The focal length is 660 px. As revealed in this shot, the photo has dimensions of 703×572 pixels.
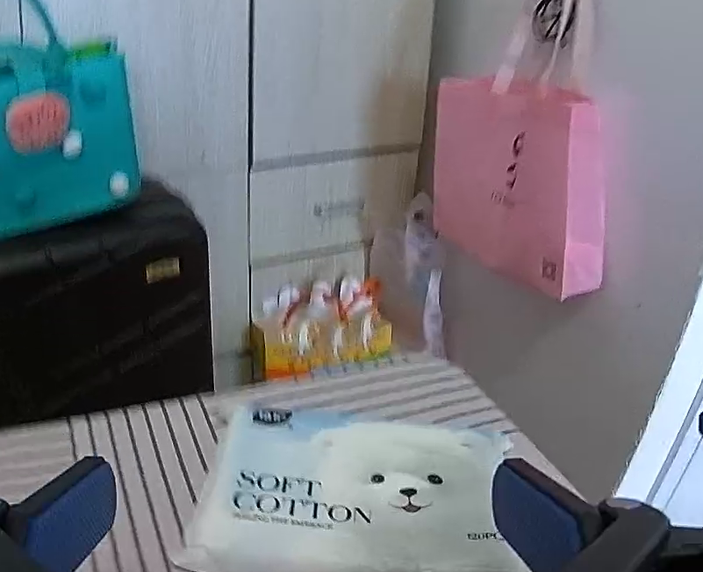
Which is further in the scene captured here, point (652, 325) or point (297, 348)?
point (297, 348)

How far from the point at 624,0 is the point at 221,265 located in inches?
30.76

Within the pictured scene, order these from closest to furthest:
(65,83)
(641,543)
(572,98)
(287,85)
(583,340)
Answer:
(641,543) → (65,83) → (572,98) → (583,340) → (287,85)

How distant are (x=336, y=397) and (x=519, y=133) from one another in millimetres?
632

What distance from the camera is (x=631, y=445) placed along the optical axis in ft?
2.724

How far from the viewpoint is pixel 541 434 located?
1.020 metres

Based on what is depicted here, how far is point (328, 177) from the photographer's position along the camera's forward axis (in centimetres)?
115.9

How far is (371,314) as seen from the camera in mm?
1197

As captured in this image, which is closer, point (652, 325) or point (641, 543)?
point (641, 543)

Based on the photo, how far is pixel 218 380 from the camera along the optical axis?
1.250 m

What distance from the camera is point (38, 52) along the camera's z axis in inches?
26.20

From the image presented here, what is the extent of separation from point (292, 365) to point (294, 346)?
3.9cm

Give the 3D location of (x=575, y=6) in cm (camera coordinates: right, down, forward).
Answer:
(30.1, -37.0, 78.1)

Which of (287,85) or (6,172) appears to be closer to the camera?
(6,172)

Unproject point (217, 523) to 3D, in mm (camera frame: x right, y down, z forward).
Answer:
(-52, 93, 243)

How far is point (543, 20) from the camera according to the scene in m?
0.820

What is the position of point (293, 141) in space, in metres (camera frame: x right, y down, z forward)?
(-0.096, -0.244, 1.089)

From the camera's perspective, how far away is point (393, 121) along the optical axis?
116.5 centimetres

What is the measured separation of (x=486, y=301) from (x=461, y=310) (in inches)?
3.35

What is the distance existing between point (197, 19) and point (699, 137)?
2.338ft

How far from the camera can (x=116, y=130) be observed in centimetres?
76.3

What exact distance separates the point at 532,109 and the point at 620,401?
1.354 feet

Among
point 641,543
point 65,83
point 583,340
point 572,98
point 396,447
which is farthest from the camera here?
point 583,340
